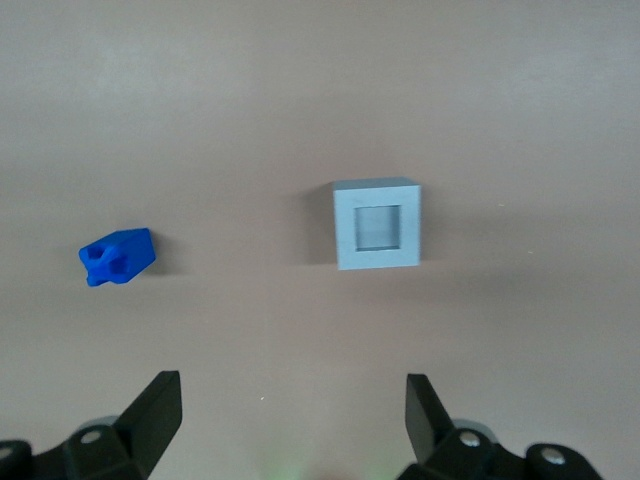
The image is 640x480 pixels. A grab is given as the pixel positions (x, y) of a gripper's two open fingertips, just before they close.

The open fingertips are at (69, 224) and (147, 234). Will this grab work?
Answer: No

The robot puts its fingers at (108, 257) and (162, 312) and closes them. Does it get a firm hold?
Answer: No

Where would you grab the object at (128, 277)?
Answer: [[103, 290], [124, 228]]

